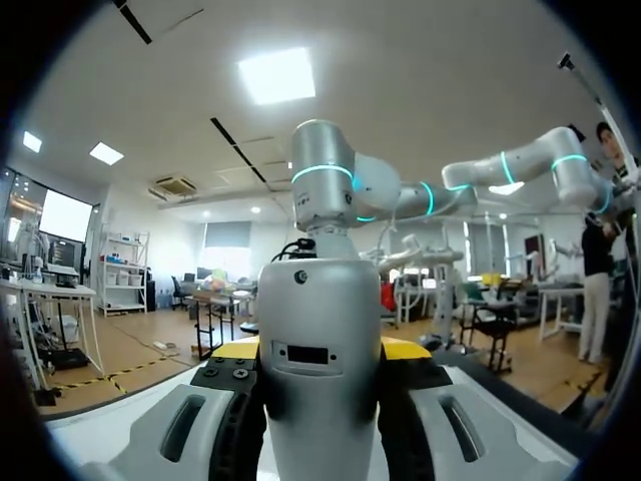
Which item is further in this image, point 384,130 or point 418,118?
point 384,130

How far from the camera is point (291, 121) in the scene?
6.690 ft

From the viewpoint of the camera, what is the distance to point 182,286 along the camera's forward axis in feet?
14.972

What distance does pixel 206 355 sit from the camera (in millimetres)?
1812

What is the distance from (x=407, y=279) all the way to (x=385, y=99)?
4034 millimetres

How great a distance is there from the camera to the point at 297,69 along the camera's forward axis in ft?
4.145

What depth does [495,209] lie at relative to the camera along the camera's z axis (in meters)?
3.703

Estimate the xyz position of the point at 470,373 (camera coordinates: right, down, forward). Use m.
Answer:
(0.326, 0.282, 0.332)

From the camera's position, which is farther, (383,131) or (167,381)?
(383,131)

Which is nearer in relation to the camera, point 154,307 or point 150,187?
point 150,187

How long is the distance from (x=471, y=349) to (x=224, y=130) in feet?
11.490

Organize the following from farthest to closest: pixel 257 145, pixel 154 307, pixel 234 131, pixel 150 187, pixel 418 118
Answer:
pixel 154 307 > pixel 150 187 > pixel 257 145 > pixel 234 131 > pixel 418 118

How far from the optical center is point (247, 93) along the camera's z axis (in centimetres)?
153.3

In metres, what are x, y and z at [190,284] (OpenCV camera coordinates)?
(-3.563, 0.954, 4.759)

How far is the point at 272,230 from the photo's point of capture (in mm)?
5192

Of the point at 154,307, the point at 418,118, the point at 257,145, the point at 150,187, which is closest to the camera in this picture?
the point at 418,118

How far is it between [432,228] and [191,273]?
6514 mm

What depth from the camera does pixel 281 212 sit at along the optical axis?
4826 millimetres

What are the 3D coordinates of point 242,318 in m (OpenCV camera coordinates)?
(-1.676, 1.425, 3.926)

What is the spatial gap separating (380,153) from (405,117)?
797 mm

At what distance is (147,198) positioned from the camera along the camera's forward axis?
3.630m

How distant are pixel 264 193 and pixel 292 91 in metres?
2.524

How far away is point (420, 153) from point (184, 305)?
6.010 meters
